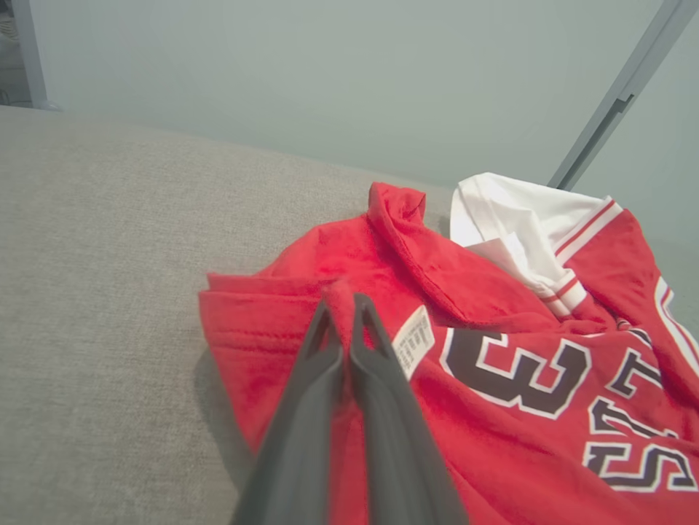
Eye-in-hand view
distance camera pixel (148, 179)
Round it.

About 26 centimetres

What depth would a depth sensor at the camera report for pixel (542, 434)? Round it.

About 17 centimetres

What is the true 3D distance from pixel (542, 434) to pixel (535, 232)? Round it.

About 14 centimetres

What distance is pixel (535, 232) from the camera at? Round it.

About 26 centimetres

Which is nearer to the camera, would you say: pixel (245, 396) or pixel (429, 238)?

Pixel (245, 396)

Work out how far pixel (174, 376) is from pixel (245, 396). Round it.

About 4 centimetres

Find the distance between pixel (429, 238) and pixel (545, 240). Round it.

About 9 centimetres

